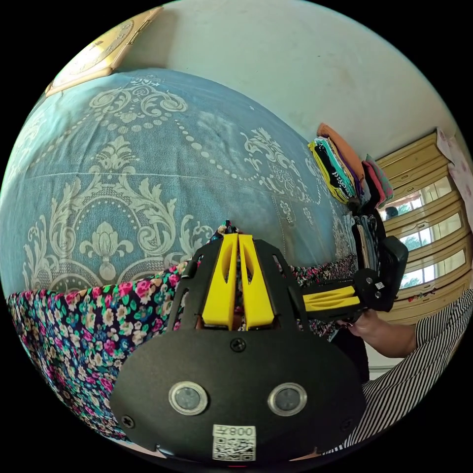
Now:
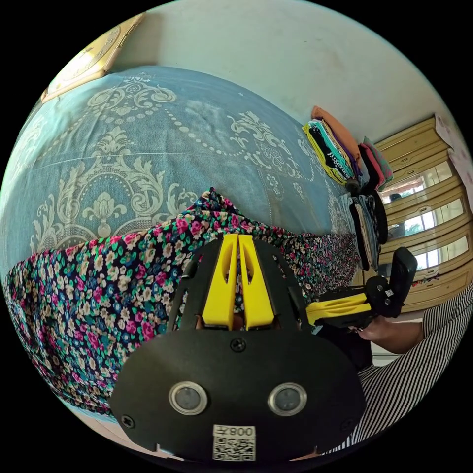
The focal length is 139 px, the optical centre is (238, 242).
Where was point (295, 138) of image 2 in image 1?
[303, 157]
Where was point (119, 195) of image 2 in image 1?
[123, 228]
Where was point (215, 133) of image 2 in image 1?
[229, 152]
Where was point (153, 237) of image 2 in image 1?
[170, 288]
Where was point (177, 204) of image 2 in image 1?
[192, 241]
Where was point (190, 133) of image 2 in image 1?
[204, 152]
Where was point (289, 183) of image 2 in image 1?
[300, 209]
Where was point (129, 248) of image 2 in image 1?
[144, 301]
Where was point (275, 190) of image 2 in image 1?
[288, 219]
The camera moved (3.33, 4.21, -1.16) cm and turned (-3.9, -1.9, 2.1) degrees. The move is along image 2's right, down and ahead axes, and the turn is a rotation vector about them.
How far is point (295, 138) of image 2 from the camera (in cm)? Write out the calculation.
In image 1: (303, 157)
Lens distortion: too large to triangulate
Estimated depth ≈ 47.9 cm
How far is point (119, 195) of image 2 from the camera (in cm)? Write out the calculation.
In image 1: (123, 228)
Lens distortion: too large to triangulate
Estimated depth ≈ 13.5 cm
